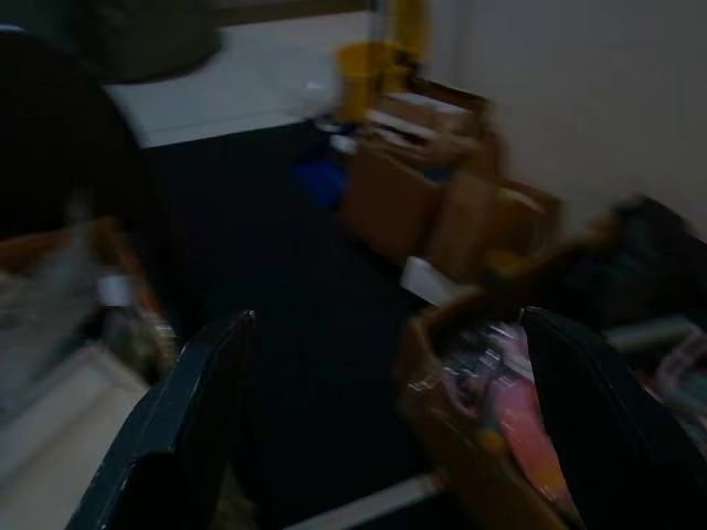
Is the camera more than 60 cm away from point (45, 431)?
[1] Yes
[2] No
2
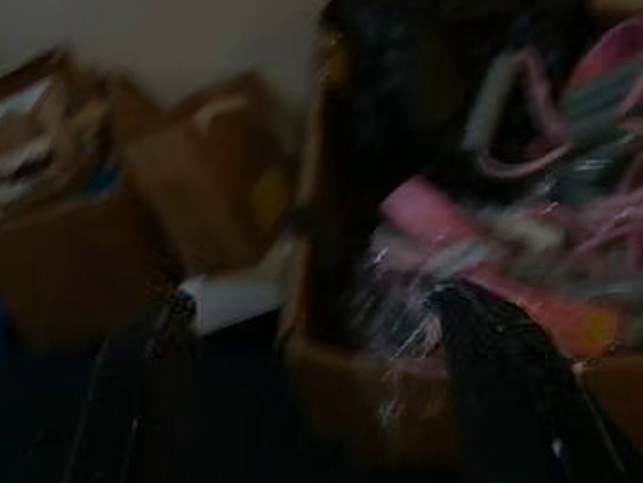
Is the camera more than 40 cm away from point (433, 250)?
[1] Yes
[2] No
1
